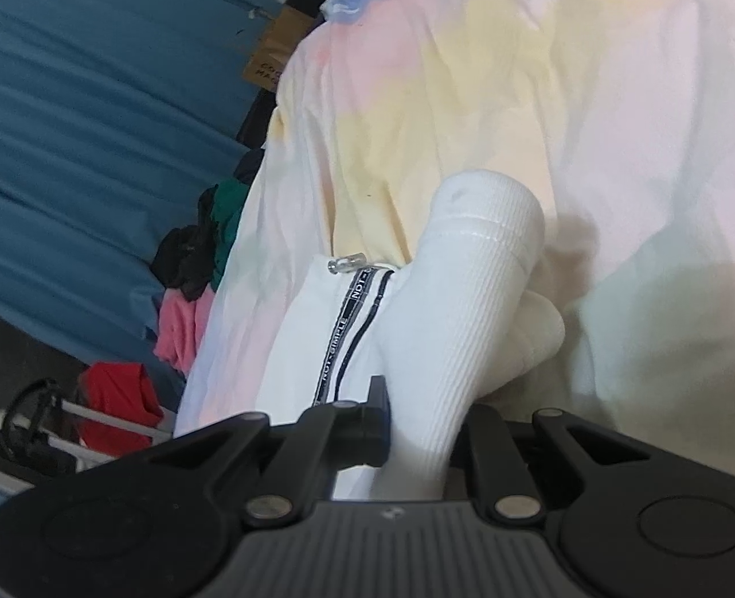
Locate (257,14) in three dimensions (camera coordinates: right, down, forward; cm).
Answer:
(-44.4, -108.3, 133.1)

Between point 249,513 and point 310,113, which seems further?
point 310,113

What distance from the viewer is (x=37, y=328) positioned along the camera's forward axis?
3.829 feet

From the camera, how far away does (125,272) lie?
1319mm

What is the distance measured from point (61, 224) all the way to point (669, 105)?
5.251ft

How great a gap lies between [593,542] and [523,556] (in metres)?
0.01

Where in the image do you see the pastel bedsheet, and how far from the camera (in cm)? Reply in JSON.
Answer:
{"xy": [646, 100], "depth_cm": 13.2}

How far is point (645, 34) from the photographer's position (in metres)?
0.13

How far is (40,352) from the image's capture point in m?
1.24

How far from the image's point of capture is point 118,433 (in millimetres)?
1136

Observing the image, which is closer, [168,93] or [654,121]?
[654,121]

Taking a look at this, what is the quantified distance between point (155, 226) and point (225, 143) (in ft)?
1.25

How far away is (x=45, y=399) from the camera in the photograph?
101.0 cm

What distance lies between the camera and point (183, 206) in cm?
137.5

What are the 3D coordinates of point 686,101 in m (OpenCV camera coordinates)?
(0.121, -0.076, 0.116)

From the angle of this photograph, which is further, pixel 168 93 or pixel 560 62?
pixel 168 93

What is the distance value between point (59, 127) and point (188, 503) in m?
1.61

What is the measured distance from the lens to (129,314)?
1.34 meters
